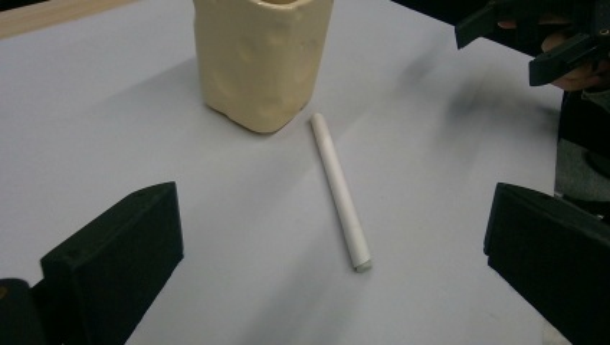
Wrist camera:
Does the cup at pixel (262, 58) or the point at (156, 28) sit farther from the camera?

point at (156, 28)

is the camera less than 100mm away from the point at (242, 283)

No

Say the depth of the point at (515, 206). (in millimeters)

76

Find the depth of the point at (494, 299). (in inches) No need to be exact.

8

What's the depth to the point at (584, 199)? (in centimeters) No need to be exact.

109

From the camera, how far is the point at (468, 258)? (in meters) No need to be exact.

0.23

